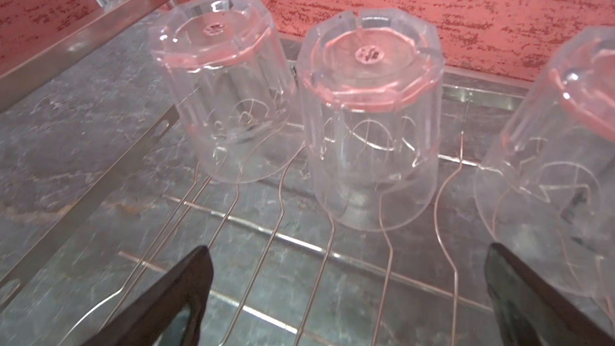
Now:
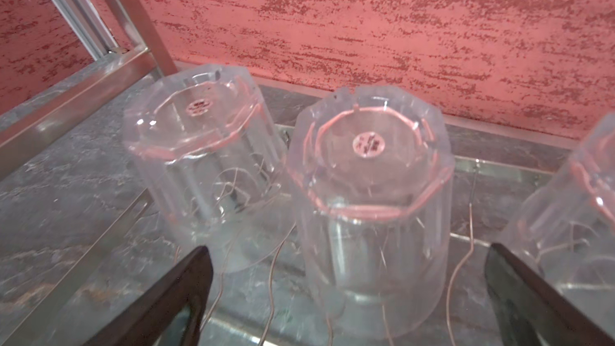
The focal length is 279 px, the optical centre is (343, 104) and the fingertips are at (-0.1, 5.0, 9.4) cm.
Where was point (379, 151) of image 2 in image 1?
[379, 59]
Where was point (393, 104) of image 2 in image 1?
[392, 23]
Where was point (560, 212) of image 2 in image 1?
[536, 115]
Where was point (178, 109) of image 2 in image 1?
[197, 29]
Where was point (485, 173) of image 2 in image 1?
[476, 103]
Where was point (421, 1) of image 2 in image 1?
out of view
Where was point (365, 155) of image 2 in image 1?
[366, 62]
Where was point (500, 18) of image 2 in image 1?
out of view
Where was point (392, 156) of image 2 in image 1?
[390, 62]
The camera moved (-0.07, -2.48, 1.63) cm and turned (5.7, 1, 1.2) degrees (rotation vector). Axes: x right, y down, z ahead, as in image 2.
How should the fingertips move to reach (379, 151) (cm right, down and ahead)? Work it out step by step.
Same point in image 1: (379, 59)
Lens distortion: small, but non-square pixels can throw off triangulation
Depth by eye ≈ 11.2 cm
Right of the camera = (x - centre x) * depth / focal length = (379 - 343) * 11.2 / 279 = 1.4 cm
Down from the camera = (y - centre y) * depth / focal length = (151 - 104) * 11.2 / 279 = 1.9 cm
Offset = (right, down, depth) - fingertips = (1.4, 1.9, 11.2) - (-0.1, 5.0, 9.4) = (1.5, -3.1, 1.8) cm
Is that point where the fingertips would close? no
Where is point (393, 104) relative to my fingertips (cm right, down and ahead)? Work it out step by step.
Same point in image 1: (392, 23)
Lens distortion: small, but non-square pixels can throw off triangulation
Depth by eye ≈ 12.8 cm
Right of the camera = (x - centre x) * depth / focal length = (393 - 343) * 12.8 / 279 = 2.3 cm
Down from the camera = (y - centre y) * depth / focal length = (104 - 104) * 12.8 / 279 = 0.0 cm
Offset = (right, down, depth) - fingertips = (2.3, 0.0, 12.8) - (-0.1, 5.0, 9.4) = (2.4, -5.0, 3.4) cm
Is that point where the fingertips would close? no
